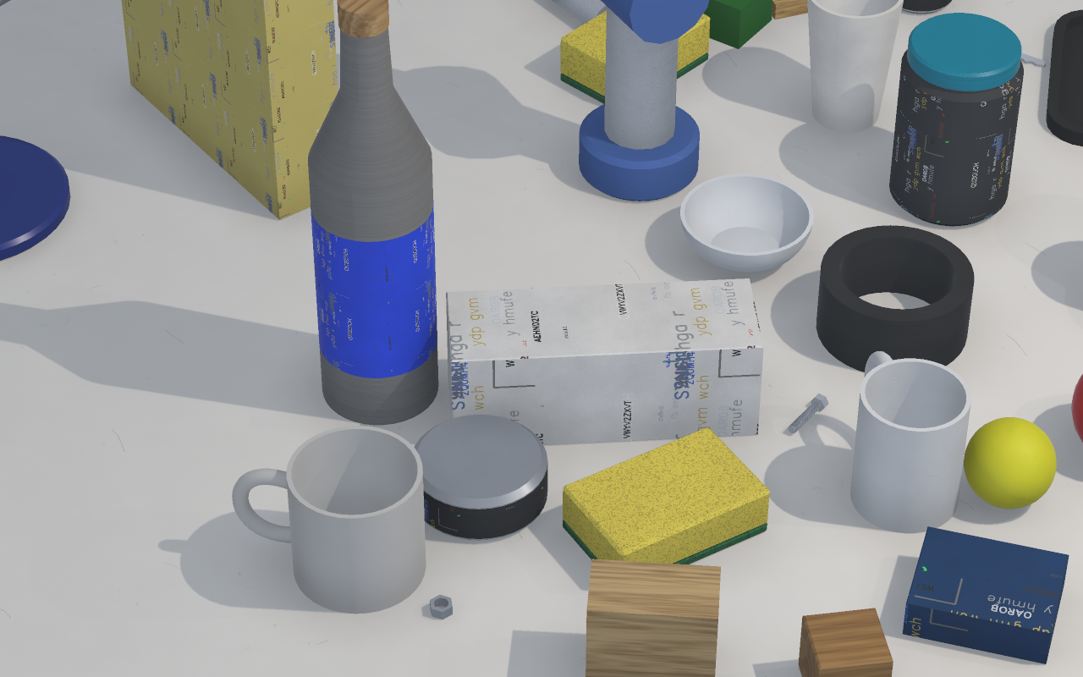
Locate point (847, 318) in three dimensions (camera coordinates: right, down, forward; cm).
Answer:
(19.9, -1.3, 188.7)

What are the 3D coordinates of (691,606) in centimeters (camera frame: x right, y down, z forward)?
(8.6, 15.3, 165.3)

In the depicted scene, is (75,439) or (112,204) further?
(112,204)

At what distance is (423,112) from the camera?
2.127 metres

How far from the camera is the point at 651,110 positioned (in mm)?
2013

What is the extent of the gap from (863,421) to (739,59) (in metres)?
0.496

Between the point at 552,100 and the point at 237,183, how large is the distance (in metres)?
0.247

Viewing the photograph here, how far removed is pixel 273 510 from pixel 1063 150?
0.662 meters

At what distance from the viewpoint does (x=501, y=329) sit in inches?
71.71

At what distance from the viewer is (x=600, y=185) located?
2.045 metres

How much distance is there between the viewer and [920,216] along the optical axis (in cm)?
202.0

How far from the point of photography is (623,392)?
71.84 inches

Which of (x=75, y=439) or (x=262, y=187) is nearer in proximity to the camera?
(x=75, y=439)

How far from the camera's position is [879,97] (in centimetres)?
209.9

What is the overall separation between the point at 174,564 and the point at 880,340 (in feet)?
1.570

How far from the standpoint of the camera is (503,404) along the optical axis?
1824 millimetres

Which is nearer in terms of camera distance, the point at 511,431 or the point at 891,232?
the point at 511,431
